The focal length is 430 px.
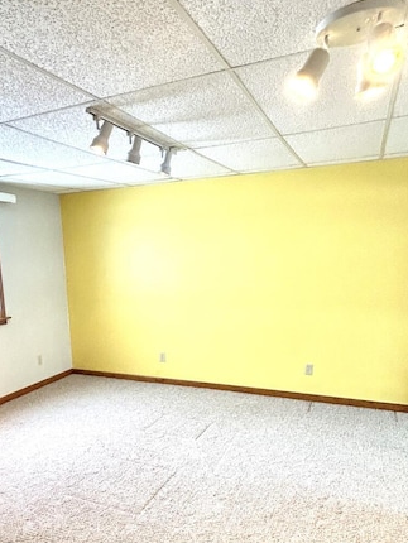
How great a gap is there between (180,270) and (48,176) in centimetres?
166

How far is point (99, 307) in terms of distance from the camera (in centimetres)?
511

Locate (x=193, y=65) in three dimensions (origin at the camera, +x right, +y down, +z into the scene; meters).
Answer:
(-0.07, -0.75, 1.85)

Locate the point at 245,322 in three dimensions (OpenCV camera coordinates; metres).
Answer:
(0.40, 0.58, 4.56)

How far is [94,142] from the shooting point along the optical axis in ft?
7.32

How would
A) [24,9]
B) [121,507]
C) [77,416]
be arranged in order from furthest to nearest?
[77,416], [121,507], [24,9]

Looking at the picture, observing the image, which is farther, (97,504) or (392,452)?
(392,452)

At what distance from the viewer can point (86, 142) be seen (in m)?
2.82

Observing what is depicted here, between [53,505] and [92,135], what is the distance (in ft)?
7.43

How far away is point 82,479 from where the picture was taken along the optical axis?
8.69 feet

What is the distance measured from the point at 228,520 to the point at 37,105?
7.83ft

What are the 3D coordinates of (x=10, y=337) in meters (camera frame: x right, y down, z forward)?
(-2.10, 0.72, 4.31)

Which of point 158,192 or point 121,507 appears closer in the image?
point 121,507

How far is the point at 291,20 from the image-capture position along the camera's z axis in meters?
1.59

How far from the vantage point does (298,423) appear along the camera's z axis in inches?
147

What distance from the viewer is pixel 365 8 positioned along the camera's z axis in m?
1.53

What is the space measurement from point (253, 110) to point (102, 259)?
3.04 metres

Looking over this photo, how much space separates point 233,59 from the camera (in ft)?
6.03

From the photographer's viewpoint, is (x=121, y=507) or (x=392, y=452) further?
(x=392, y=452)

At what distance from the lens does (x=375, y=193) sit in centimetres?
420

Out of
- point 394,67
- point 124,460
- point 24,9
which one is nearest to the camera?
point 24,9

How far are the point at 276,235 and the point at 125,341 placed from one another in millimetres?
2055

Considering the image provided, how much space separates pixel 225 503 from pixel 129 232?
3.25 meters
